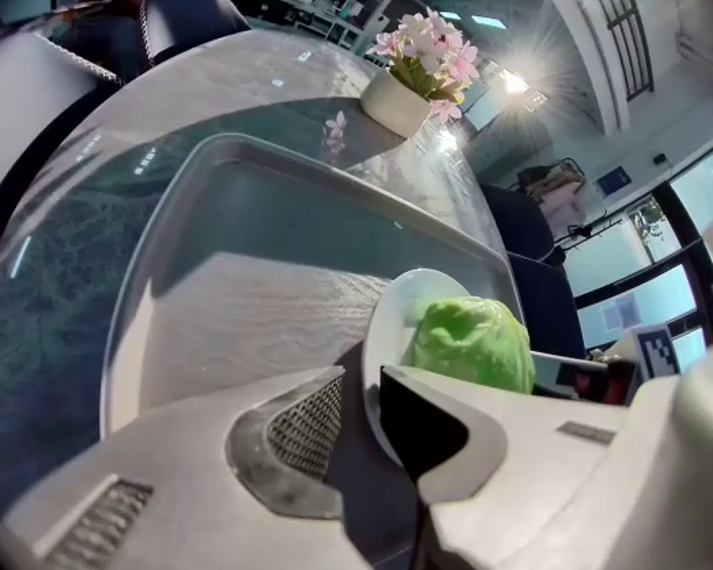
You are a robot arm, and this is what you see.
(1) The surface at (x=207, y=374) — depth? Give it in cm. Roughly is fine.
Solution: 8 centimeters
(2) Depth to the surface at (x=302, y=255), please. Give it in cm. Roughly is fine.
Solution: 13 centimeters
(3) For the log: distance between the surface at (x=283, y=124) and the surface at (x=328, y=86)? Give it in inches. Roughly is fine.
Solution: 8 inches
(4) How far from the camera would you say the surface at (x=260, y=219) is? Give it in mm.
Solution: 120 millimeters
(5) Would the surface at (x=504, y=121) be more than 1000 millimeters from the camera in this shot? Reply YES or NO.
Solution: YES
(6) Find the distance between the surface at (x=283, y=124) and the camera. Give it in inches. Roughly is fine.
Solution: 7 inches
